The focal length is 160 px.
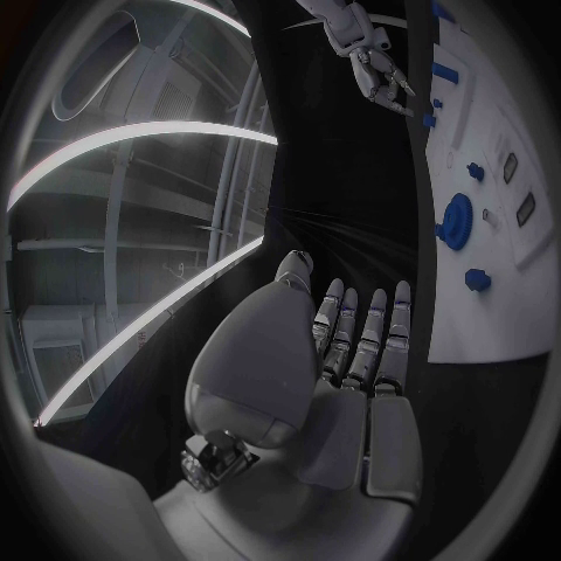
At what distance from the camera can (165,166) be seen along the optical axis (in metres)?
1.58

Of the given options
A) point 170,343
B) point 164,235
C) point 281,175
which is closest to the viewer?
point 170,343

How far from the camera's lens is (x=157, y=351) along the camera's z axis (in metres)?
0.63

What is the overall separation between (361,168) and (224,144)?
2.35m

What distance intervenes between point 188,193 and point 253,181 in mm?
1376

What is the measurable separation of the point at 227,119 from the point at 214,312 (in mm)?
2711

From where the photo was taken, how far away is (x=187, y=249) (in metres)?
2.17

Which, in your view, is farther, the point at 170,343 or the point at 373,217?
the point at 373,217

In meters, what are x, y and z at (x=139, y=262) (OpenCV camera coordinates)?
(-1.931, -0.203, 1.628)

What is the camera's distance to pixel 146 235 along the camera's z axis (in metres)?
1.61

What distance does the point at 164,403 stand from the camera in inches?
18.08

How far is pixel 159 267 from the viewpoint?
1.90m

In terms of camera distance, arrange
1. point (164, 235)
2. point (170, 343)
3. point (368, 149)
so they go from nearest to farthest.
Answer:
1. point (170, 343)
2. point (368, 149)
3. point (164, 235)

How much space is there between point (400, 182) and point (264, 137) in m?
1.74

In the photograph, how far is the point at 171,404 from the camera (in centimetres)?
45.9

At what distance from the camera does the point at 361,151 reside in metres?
0.97

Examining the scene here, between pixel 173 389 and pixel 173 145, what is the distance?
7.813 feet

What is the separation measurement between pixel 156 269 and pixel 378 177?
2.71 meters

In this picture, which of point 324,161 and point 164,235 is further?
point 164,235

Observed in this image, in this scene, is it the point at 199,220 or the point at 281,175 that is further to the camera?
the point at 199,220

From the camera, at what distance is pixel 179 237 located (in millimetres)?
2029

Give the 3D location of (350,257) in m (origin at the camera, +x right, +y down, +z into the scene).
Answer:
(0.434, -0.124, 0.996)

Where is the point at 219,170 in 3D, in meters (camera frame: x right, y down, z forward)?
(-1.075, -1.484, 2.305)
